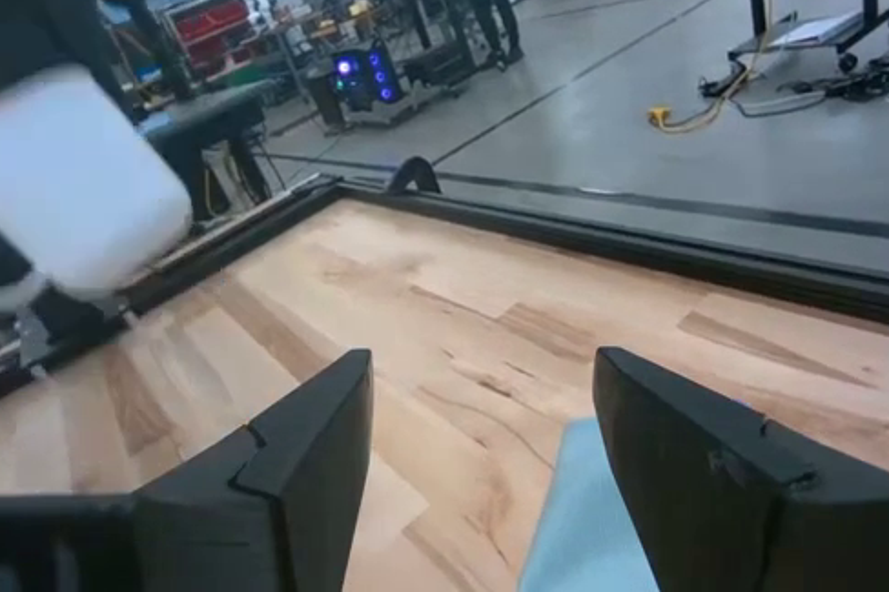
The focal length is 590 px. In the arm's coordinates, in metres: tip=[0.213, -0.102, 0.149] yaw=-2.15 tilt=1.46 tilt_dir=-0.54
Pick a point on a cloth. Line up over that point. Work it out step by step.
Cloth: pixel (589, 558)
Going straight down, the gripper lands: below the image
Offset right in the image ≈ 0.008 m
Offset up in the image ≈ 0.071 m
Image right, in the arm's axes = (cos(yaw), sin(yaw)) = (cos(-2.15), sin(-2.15)) = (-0.547, -0.837)
Image up, in the arm's axes = (-sin(yaw), cos(yaw)) = (0.837, -0.547)
Move = offset right * image right + offset up * image up = 0.008 * (-0.547, -0.837) + 0.071 * (0.837, -0.547) = (0.055, -0.046) m
Target = tip + move = (0.213, -0.102) + (0.055, -0.046) = (0.268, -0.148) m
Length of the move = sqrt(0.055^2 + (-0.046)^2) = 0.072 m
Already lined up (within 0.02 m)? 0.072 >= 0.02, so no
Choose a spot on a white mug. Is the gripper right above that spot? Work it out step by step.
White mug: pixel (50, 133)
Going straight down, the gripper lands: below the image
Offset right in the image ≈ -0.186 m
Offset up in the image ≈ 0.191 m
Image right, in the arm's axes = (cos(yaw), sin(yaw)) = (cos(-2.15), sin(-2.15)) = (-0.547, -0.837)
Image up, in the arm's axes = (-sin(yaw), cos(yaw)) = (0.837, -0.547)
Move = offset right * image right + offset up * image up = -0.186 * (-0.547, -0.837) + 0.191 * (0.837, -0.547) = (0.262, 0.051) m
Target = tip + move = (0.213, -0.102) + (0.262, 0.051) = (0.475, -0.051) m
Length of the move = sqrt(0.262^2 + 0.051^2) = 0.267 m
Lined up (within 0.02 m)? 0.267 >= 0.02, so no
